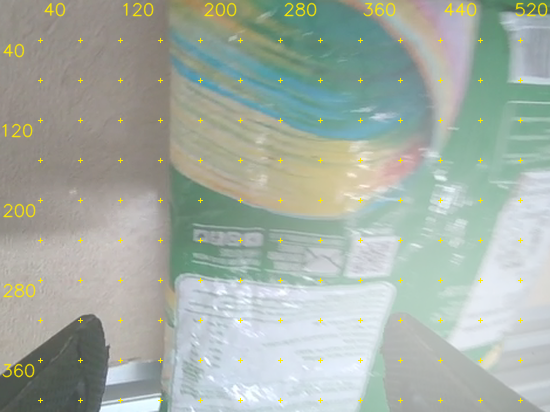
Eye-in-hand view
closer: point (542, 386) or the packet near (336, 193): packet near (336, 193)
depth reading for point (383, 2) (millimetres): 96
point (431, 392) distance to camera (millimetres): 79
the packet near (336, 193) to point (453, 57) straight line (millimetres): 39
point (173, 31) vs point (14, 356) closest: point (173, 31)
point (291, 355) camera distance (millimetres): 129
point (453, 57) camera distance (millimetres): 102
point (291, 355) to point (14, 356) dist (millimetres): 82
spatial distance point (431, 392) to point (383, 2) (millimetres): 75
